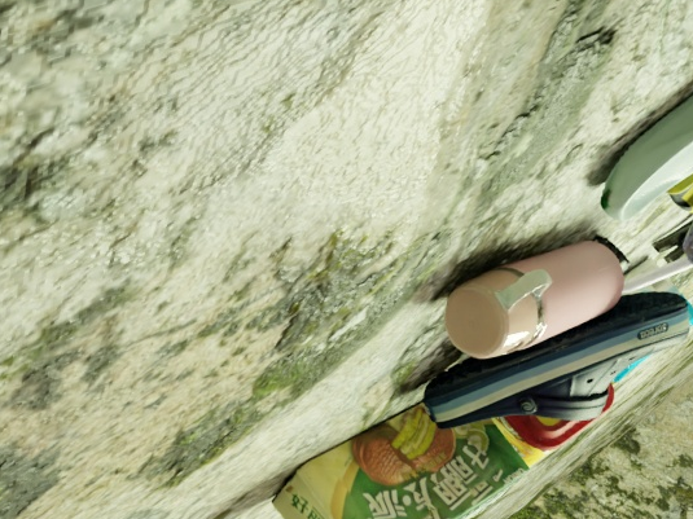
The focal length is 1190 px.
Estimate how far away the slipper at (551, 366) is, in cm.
105.9
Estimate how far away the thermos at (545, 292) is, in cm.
92.7
